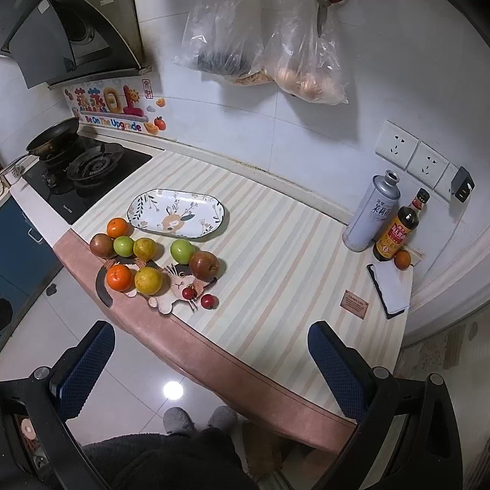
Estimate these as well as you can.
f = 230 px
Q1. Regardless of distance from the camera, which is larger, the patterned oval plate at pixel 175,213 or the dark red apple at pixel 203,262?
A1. the patterned oval plate

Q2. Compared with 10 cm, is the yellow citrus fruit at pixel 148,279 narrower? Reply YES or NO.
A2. YES

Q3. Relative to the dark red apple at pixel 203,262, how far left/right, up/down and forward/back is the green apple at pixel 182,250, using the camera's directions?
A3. 4.9 cm to the left, 2.7 cm up, 3.1 cm forward

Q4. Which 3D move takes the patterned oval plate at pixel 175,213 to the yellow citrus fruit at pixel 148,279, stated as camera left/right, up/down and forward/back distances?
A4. 3.4 cm to the left, 17.1 cm down, 16.0 cm back

